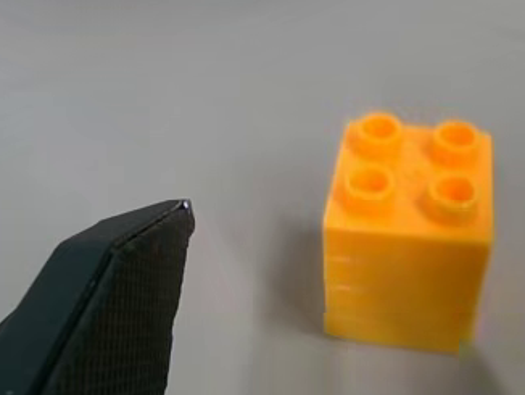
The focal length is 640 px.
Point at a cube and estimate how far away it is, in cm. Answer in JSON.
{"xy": [408, 231], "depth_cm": 11.5}
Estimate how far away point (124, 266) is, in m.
0.075
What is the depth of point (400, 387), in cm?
12.9
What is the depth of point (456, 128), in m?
0.132
